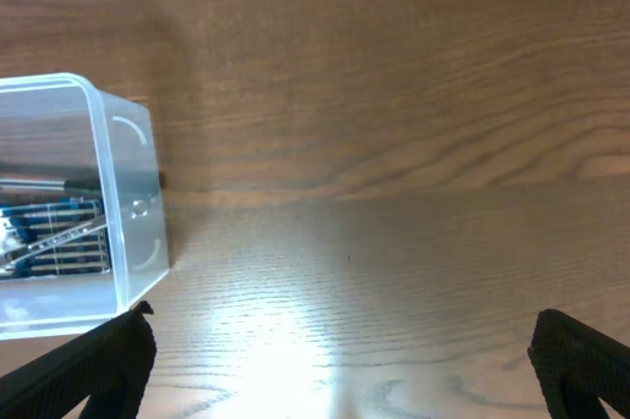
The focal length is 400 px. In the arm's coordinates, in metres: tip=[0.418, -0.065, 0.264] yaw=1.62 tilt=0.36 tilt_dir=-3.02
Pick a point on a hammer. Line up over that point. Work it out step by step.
Hammer: pixel (80, 187)
Where the gripper would land: (348, 214)
Gap right in the picture ≈ -0.249 m
Gap up in the picture ≈ 0.024 m
Picture right, in the arm's axes = (cos(yaw), sin(yaw)) = (cos(1.62), sin(1.62)) = (-0.049, 0.999)
Picture up, in the arm's axes = (-sin(yaw), cos(yaw)) = (-0.999, -0.049)
Move = gap right × picture right + gap up × picture up = -0.249 × (-0.049, 0.999) + 0.024 × (-0.999, -0.049) = (-0.012, -0.250) m
Target = tip + move = (0.418, -0.065) + (-0.012, -0.250) = (0.406, -0.315) m
Length of the move = √((-0.012)² + (-0.250)²) = 0.250 m
Lined up before the move (within 0.02 m)? 0.250 ≥ 0.02, so no
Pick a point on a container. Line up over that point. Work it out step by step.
Container: pixel (53, 130)
Where the gripper would land: (348, 214)
Gap right in the picture ≈ -0.280 m
Gap up in the picture ≈ 0.078 m
Picture right, in the arm's axes = (cos(yaw), sin(yaw)) = (cos(1.62), sin(1.62)) = (-0.049, 0.999)
Picture up, in the arm's axes = (-sin(yaw), cos(yaw)) = (-0.999, -0.049)
Move = gap right × picture right + gap up × picture up = -0.280 × (-0.049, 0.999) + 0.078 × (-0.999, -0.049) = (-0.064, -0.284) m
Target = tip + move = (0.418, -0.065) + (-0.064, -0.284) = (0.354, -0.349) m
Length of the move = √((-0.064)² + (-0.284)²) = 0.291 m
Lined up before the move (within 0.02 m)? 0.291 ≥ 0.02, so no
